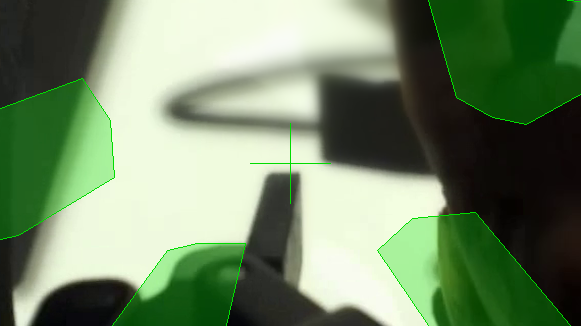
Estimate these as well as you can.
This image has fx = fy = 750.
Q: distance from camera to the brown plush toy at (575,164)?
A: About 14.2 cm
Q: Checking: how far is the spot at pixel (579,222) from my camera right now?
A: About 14.3 cm
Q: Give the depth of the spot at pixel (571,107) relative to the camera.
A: About 14.3 cm
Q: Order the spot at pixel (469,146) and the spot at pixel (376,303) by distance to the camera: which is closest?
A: The spot at pixel (469,146)
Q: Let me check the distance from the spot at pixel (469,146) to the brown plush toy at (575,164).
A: About 2.2 cm
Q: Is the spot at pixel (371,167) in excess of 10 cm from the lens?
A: Yes
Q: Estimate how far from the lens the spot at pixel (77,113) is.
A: About 25.2 cm
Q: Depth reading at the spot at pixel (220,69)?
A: About 23.1 cm
